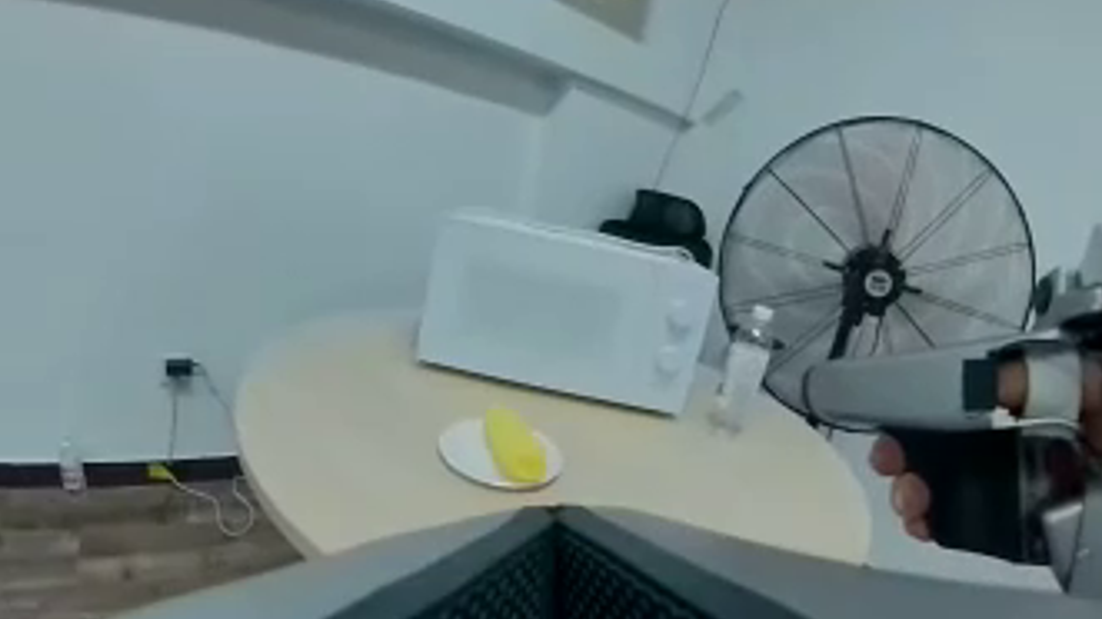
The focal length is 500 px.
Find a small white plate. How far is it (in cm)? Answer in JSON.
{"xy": [464, 444], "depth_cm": 60.2}
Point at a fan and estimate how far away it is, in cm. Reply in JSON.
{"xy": [877, 237], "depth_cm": 110.0}
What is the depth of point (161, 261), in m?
1.172
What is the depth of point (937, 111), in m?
1.375
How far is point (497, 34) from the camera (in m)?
1.422
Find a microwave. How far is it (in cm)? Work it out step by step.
Position in the image: (531, 304)
Endpoints: (431, 282), (705, 339)
Apparent span = √((705 − 431)² + (339 − 282)²) = 280 px
True span ≈ 45.2 cm
Distance = focal length × true span / apparent span = 500 × 45.2 / 280 = 80.7 cm
